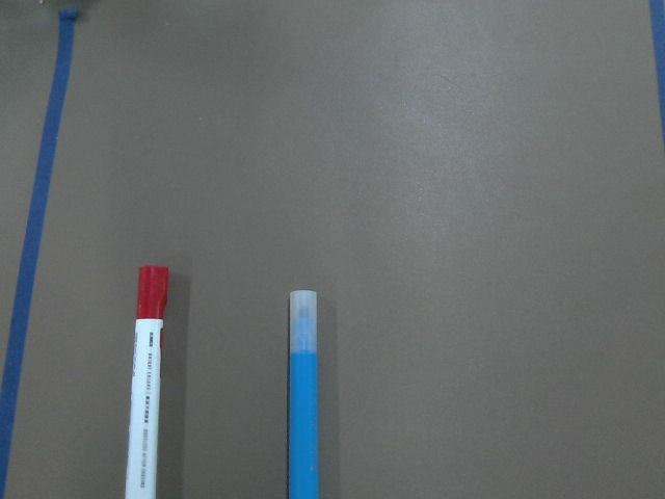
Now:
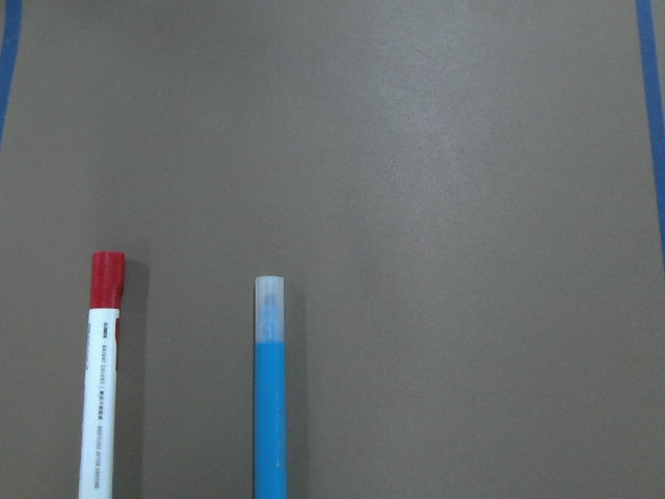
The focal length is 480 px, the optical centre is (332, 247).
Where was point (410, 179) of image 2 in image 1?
[436, 199]
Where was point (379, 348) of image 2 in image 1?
[406, 360]
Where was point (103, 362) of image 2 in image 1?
[149, 369]
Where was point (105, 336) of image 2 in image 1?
[151, 345]
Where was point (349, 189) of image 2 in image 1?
[378, 209]
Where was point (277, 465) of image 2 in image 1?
[311, 468]
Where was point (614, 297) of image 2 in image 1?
[630, 314]
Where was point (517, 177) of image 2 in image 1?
[538, 198]
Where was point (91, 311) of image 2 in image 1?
[138, 321]
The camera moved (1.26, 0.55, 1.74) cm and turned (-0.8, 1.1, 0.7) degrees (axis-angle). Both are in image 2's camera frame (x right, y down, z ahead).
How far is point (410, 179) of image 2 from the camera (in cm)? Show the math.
In image 1: (436, 199)
Lens distortion: small
Without the rotation = (436, 199) rotated by (0.8, -1.1, -0.7) degrees = (426, 191)
Disparity in x = 426 − 410 = 16 px
Pixels from centre = 426 − 332 = 94 px
Depth = (focal length × move right − pixels from centre × move ahead) ÷ disparity = (480 × 1.26 − 94 × 1.74) ÷ 16 = (604.8 − 163.56) ÷ 16 = 441.24 ÷ 16 = 27.6 cm
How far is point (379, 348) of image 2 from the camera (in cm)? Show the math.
In image 1: (406, 360)
Lens distortion: small
Without the rotation = (406, 360) rotated by (0.8, -1.1, -0.7) degrees = (398, 352)
Disparity in x = 398 − 379 = 19 px
Pixels from centre = 398 − 332 = 66 px
Depth = (focal length × move right − pixels from centre × move ahead) ÷ disparity = (480 × 1.26 − 66 × 1.74) ÷ 19 = (604.8 − 114.84) ÷ 19 = 489.96 ÷ 19 = 25.8 cm
